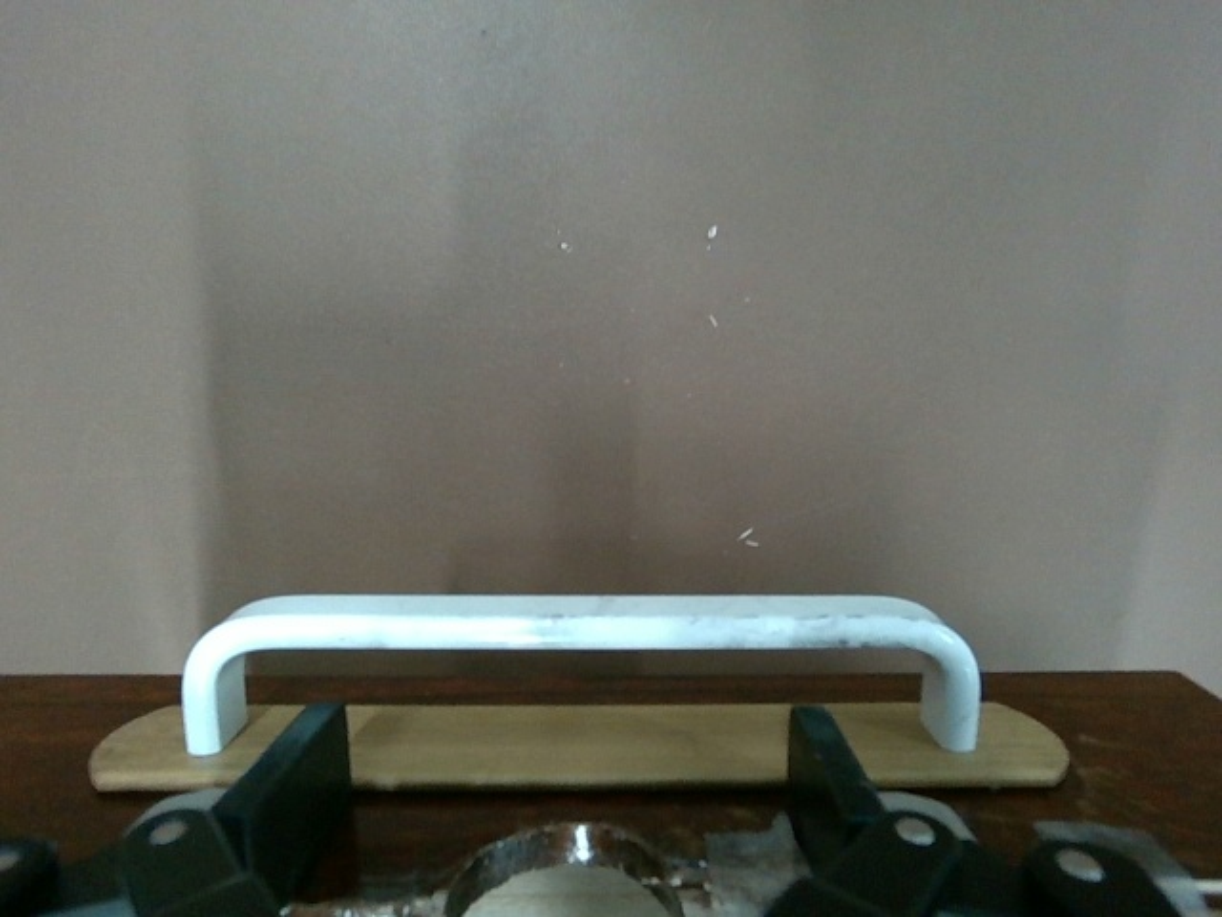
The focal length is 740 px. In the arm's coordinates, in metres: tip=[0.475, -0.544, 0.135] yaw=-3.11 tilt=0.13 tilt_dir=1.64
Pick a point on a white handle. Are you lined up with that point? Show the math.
White handle: pixel (291, 621)
Going straight down, the gripper lands at: (570, 746)
Offset right in the picture ~ -0.060 m
Offset up in the picture ~ 0.029 m
Picture right, in the arm's axes = (cos(yaw), sin(yaw)) = (cos(-3.11), sin(-3.11)) = (-1.000, -0.032)
Picture up, in the arm's axes = (-sin(yaw), cos(yaw)) = (0.032, -1.000)
Move = offset right * picture right + offset up * picture up = -0.060 * (-1.000, -0.032) + 0.029 * (0.032, -1.000) = (0.061, -0.027) m
Goal = tip + move = (0.475, -0.544) + (0.061, -0.027) = (0.536, -0.571) m
Distance to move = sqrt(0.061**2 + (-0.027)**2) = 0.067 m
Lined up (within 0.02 m)? 0.067 >= 0.02, so no
